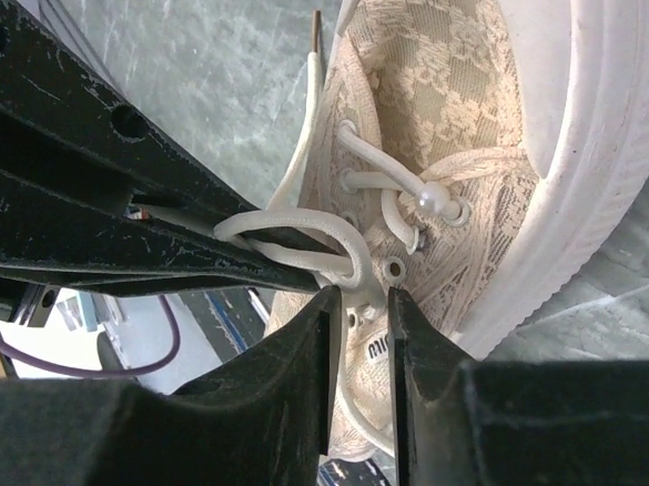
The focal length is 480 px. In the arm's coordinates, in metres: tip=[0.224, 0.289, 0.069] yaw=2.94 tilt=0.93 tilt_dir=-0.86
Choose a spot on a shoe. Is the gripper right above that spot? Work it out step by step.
Shoe: at (415, 155)
Spot straight below the gripper: (365, 297)
Error right in the image ≈ -0.005 m, ignoring height (the point only appears right of the landing spot because of the viewpoint)
Error up in the image ≈ 0.041 m
Image right, in the arm's axes = (cos(yaw), sin(yaw)) = (cos(2.94), sin(2.94)) = (-0.980, 0.200)
Image up, in the arm's axes = (-sin(yaw), cos(yaw)) = (-0.200, -0.980)
Move = error right × image right + error up × image up = -0.005 × (-0.980, 0.200) + 0.041 × (-0.200, -0.980) = (-0.003, -0.041) m
New position = tip + move = (0.224, 0.289) + (-0.003, -0.041) = (0.221, 0.248) m
Distance to move = √((-0.003)² + (-0.041)²) = 0.041 m
Lined up (within 0.02 m)? 0.041 ≥ 0.02, so no
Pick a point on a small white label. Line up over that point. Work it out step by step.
Small white label: at (376, 345)
Spot straight below the gripper: (365, 297)
Error right in the image ≈ 0.000 m
Error up in the image ≈ -0.018 m
Image right, in the arm's axes = (cos(yaw), sin(yaw)) = (cos(2.94), sin(2.94)) = (-0.980, 0.200)
Image up, in the arm's axes = (-sin(yaw), cos(yaw)) = (-0.200, -0.980)
Move = error right × image right + error up × image up = 0.000 × (-0.980, 0.200) + (-0.018) × (-0.200, -0.980) = (0.004, 0.018) m
New position = tip + move = (0.224, 0.289) + (0.004, 0.018) = (0.228, 0.307) m
Distance to move = √(0.004² + 0.018²) = 0.018 m
Lined up before moving (within 0.02 m)? 0.018 < 0.02, so yes
